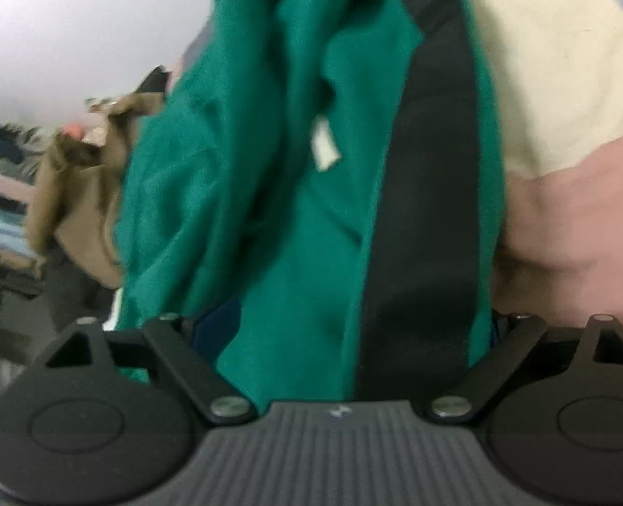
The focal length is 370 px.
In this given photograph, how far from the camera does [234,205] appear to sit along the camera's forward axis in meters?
0.231

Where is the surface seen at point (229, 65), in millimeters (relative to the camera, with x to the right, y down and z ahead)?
(-61, -131, 242)

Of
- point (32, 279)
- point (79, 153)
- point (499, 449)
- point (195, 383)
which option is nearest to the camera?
point (499, 449)

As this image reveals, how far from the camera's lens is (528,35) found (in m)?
0.133

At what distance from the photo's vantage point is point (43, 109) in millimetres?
1707

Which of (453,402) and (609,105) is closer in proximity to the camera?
(453,402)

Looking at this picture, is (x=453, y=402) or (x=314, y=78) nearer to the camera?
(x=453, y=402)

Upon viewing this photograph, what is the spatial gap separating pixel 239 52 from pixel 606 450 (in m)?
0.290

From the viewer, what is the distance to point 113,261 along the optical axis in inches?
22.77

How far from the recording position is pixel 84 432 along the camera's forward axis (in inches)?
1.90

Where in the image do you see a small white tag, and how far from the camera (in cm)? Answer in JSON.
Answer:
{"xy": [326, 144], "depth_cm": 22.2}

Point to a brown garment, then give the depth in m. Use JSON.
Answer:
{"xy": [77, 198], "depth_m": 0.637}

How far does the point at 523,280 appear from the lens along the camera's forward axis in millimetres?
129

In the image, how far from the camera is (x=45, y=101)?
166.1 cm

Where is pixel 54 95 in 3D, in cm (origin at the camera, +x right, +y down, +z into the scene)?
(-147.8, -82.0, 164.2)

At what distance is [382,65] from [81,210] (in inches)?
26.27

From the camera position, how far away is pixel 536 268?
0.413 feet

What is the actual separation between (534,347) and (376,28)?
19.2 centimetres
